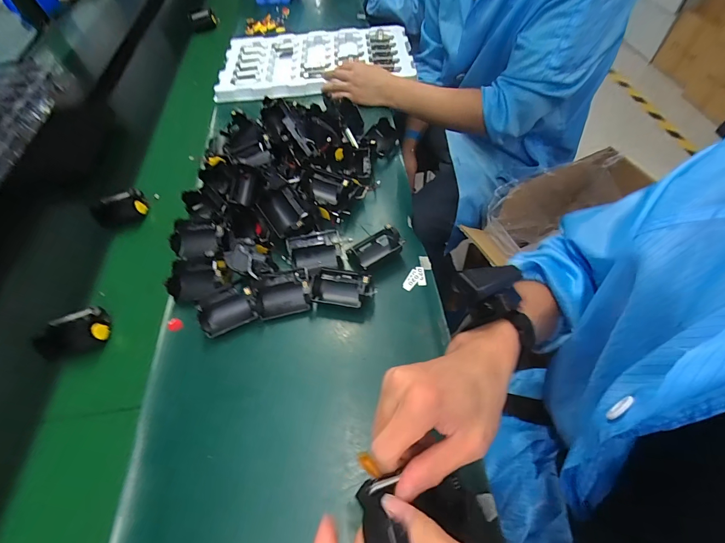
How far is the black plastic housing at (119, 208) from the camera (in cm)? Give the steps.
Edges: (95, 219), (148, 202)
Physical size: about 9.4 cm
Size in pixels = sqrt((148 - 95)^2 + (219 - 202)^2) = 56 px
Focal length: about 350 px
Depth = focal length * physical size / size in pixels = 350 * 9.4 / 56 = 58.8 cm
